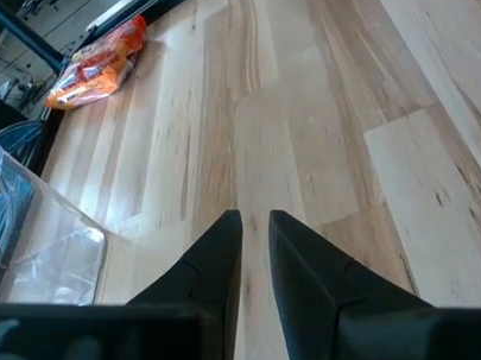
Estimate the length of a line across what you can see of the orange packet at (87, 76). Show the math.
Real size ≈ 16.0 cm
Edges: (46, 102), (145, 41)
Size in the image = √((145 − 46)² + (102 − 41)²) = 116 px
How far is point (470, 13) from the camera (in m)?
0.230
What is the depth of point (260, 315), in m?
0.201
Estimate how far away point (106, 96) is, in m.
0.487
